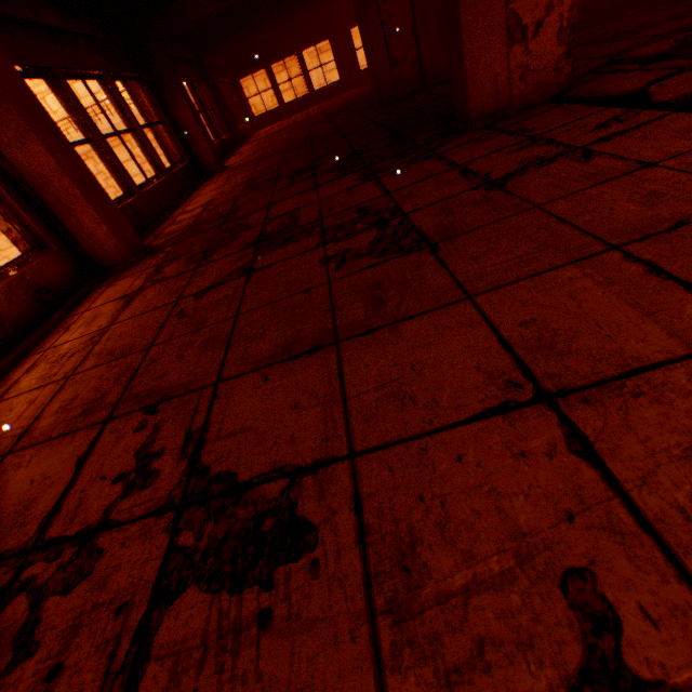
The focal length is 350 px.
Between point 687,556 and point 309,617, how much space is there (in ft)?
2.35

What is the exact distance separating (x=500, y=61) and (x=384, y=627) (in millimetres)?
4020

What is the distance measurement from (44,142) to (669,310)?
448cm

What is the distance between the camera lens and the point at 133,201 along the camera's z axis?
4.90 m

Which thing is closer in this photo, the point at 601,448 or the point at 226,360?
the point at 601,448

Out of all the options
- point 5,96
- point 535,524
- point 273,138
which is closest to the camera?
point 535,524

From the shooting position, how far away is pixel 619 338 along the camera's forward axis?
0.99 meters

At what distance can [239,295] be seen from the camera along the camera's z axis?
7.07 feet

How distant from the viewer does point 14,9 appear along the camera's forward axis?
12.2ft

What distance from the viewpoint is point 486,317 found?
1.25 meters

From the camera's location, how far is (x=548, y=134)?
2492 millimetres

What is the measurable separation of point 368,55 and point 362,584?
28.4 feet

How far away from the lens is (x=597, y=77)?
125 inches

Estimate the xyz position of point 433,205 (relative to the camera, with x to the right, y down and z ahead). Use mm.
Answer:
(555, -893, 2207)

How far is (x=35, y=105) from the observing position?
309 centimetres

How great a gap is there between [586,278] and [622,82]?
108 inches

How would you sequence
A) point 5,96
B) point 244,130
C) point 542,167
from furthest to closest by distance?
point 244,130, point 5,96, point 542,167

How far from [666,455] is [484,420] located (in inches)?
14.5

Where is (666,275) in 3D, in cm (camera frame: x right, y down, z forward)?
(103, -23, 112)

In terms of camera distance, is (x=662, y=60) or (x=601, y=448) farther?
(x=662, y=60)

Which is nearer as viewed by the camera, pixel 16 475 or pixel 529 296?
pixel 529 296

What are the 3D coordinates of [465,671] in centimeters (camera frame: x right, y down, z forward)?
(20, 56, 59)

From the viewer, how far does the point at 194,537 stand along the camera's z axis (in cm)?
97
